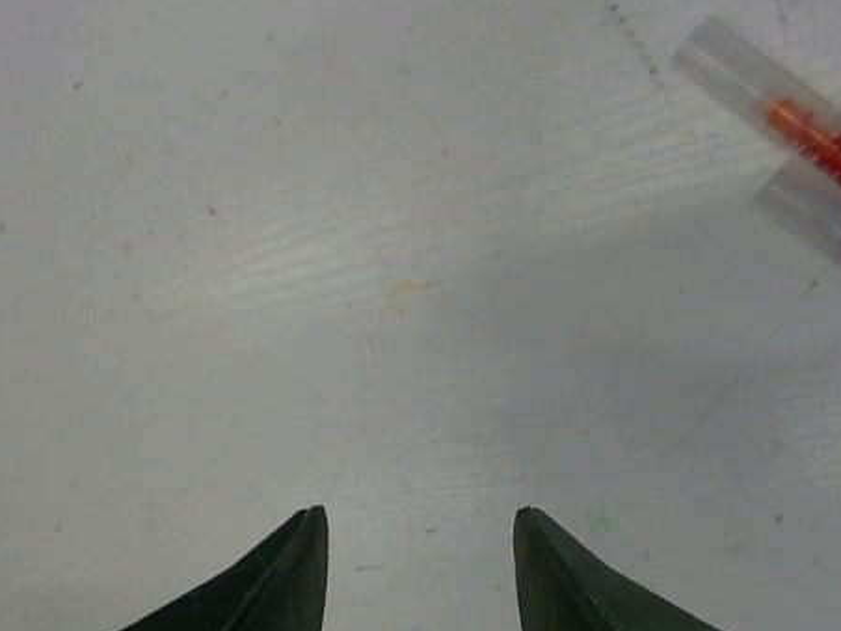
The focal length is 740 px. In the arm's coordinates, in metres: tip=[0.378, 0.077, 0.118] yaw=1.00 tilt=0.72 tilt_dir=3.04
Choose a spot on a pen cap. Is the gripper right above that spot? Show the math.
Pen cap: pixel (715, 56)
Going straight down, the gripper lands at: (538, 378)
Gap right in the picture: about 0.047 m
Gap up in the picture: about 0.095 m
Picture right, in the arm's axes = (cos(yaw), sin(yaw)) = (cos(1.00), sin(1.00)) = (0.540, 0.841)
Picture up, in the arm's axes = (-sin(yaw), cos(yaw)) = (-0.841, 0.540)
Move = gap right * picture right + gap up * picture up = 0.047 * (0.540, 0.841) + 0.095 * (-0.841, 0.540) = (-0.055, 0.091) m
Target = tip + move = (0.378, 0.077) + (-0.055, 0.091) = (0.323, 0.168) m
Distance to move = sqrt((-0.055)^2 + 0.091^2) = 0.106 m
Lined up (within 0.02 m)? 0.106 >= 0.02, so no
